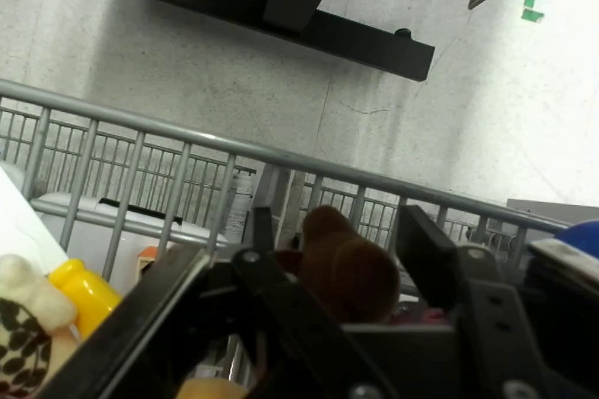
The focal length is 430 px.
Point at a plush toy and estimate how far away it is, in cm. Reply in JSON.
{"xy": [344, 269], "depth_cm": 15.2}
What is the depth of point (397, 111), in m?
0.95
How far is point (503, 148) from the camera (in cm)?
97.8
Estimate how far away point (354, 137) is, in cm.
94.4
